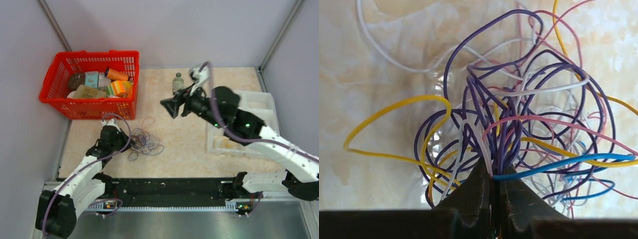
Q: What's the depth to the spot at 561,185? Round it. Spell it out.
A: Twenty-six centimetres.
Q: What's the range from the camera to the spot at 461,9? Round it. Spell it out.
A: Seventeen centimetres.
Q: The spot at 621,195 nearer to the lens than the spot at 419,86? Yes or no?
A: No.
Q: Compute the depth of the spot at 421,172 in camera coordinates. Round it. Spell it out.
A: Seventeen centimetres.
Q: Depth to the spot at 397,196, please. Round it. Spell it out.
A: Seventeen centimetres.
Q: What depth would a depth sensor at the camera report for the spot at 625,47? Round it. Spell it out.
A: Twenty-six centimetres.
